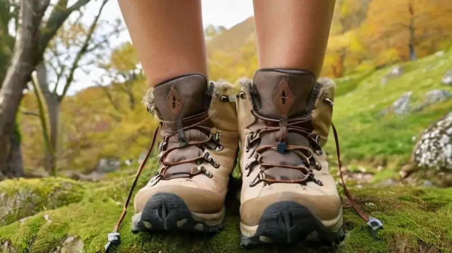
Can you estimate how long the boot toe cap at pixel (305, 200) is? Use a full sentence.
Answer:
The longest visible dimension of the boot toe cap at pixel (305, 200) is 4.1 in.
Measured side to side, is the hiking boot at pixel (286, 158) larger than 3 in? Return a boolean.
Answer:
true
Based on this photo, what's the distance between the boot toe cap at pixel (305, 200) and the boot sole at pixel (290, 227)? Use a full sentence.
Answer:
The estimated distance from the boot sole at pixel (290, 227) to the boot toe cap at pixel (305, 200) is 1.4 in.
